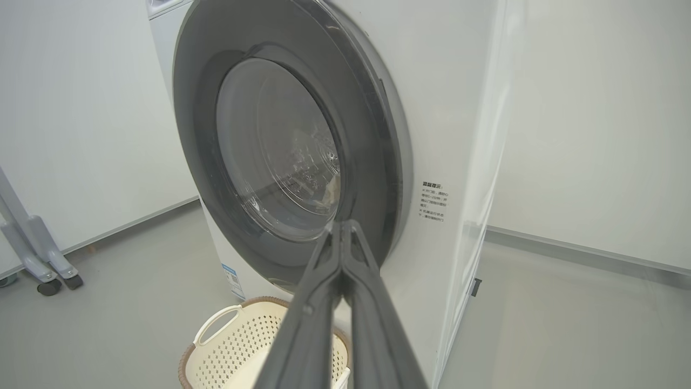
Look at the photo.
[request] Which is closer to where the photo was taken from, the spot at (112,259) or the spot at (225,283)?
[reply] spot at (225,283)
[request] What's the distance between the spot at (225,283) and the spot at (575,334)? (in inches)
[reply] 37.1
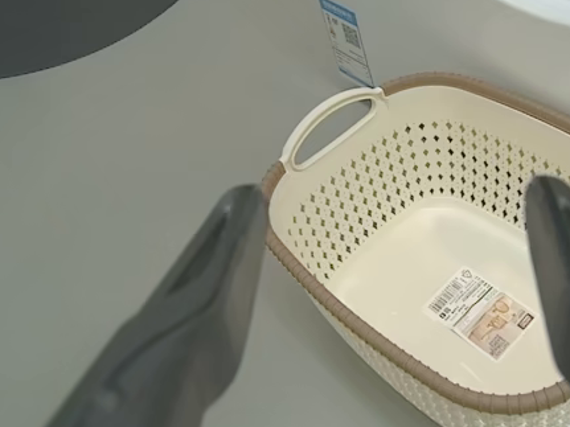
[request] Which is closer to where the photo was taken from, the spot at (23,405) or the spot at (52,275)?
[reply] spot at (23,405)
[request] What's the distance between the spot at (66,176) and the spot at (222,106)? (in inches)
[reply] 7.7
